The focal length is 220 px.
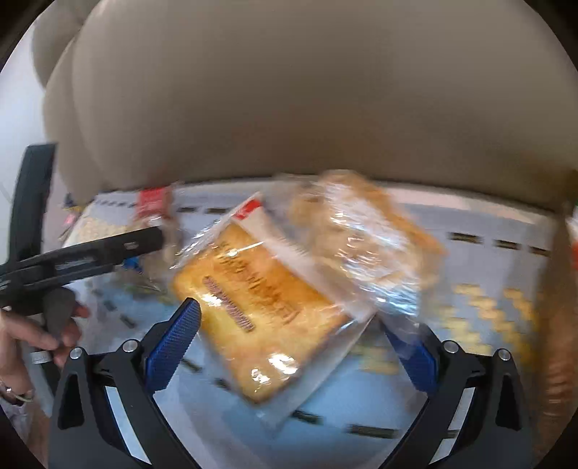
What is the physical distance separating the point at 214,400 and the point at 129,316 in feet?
0.366

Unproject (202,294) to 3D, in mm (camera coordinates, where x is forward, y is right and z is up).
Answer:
(115, -48, -30)

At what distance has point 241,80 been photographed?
0.115 m

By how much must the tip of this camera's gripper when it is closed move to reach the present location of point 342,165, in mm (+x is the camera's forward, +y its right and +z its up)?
(22, 37, 91)

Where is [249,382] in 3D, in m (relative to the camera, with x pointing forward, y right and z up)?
(0.090, -0.019, -0.068)

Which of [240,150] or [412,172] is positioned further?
[240,150]

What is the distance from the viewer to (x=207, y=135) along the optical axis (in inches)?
6.53

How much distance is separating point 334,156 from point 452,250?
0.102m

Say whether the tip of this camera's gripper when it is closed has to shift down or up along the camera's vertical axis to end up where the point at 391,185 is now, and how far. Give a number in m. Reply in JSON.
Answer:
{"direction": "up", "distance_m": 0.076}

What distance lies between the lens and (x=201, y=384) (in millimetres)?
107

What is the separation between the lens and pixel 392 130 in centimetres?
11.2

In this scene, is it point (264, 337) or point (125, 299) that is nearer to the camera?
point (264, 337)

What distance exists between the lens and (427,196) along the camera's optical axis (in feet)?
0.431

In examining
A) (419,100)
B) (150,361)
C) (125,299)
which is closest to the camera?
(150,361)

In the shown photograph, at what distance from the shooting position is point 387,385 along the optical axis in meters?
0.087

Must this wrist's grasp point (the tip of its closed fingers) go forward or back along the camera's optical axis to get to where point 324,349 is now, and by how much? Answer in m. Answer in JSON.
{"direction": "back", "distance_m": 0.035}

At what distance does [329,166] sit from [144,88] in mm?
181

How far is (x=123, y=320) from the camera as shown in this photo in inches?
5.79

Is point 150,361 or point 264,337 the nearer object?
point 150,361

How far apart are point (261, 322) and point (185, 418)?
89mm

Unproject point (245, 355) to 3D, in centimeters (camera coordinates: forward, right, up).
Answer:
(9.5, -2.1, -5.5)

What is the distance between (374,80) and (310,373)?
0.158 metres

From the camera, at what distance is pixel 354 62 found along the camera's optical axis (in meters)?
0.086

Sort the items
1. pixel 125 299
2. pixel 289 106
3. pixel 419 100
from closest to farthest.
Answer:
pixel 419 100
pixel 289 106
pixel 125 299

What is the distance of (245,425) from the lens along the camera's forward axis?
0.089 m

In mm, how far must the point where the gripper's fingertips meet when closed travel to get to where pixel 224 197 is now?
115

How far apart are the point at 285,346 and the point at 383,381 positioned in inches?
2.18
